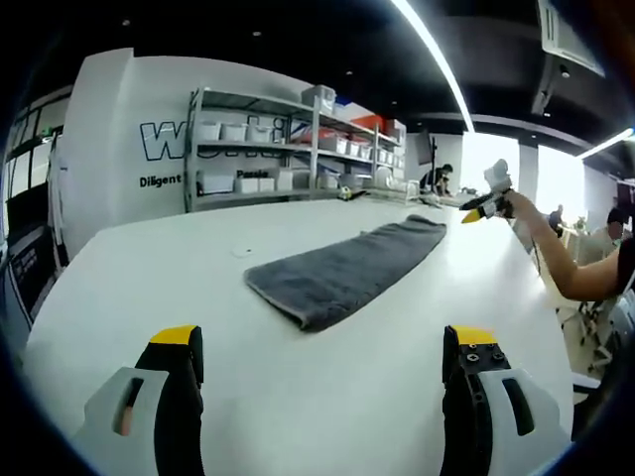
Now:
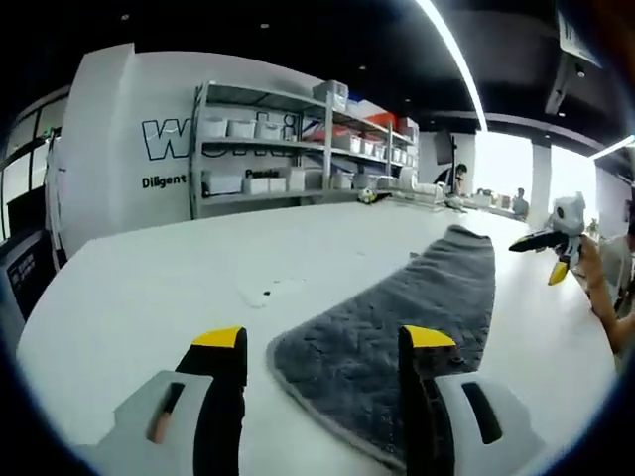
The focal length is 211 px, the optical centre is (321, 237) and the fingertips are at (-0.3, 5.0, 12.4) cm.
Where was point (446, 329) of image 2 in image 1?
[363, 272]
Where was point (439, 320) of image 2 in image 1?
[358, 269]
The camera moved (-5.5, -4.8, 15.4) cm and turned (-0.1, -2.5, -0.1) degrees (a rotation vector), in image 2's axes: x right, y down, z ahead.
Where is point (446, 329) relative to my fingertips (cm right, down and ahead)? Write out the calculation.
Match in image 1: (363, 272)
Lens distortion: too large to triangulate
Depth ~ 19.0 cm
Right of the camera ~ 14.2 cm
Down from the camera ~ 10.5 cm
From the fingertips = (right, down, depth) - fingertips = (14.2, 10.5, 19.0) - (-0.3, 5.0, 12.4) = (14.5, 5.5, 6.6) cm
Between the fingers? no
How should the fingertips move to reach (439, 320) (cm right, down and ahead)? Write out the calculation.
Match in image 1: (358, 269)
Lens distortion: too large to triangulate
Depth ~ 20.7 cm
Right of the camera ~ 14.0 cm
Down from the camera ~ 9.9 cm
From the fingertips = (right, down, depth) - fingertips = (14.0, 9.9, 20.7) - (-0.3, 5.0, 12.4) = (14.3, 4.9, 8.3) cm
Between the fingers? no
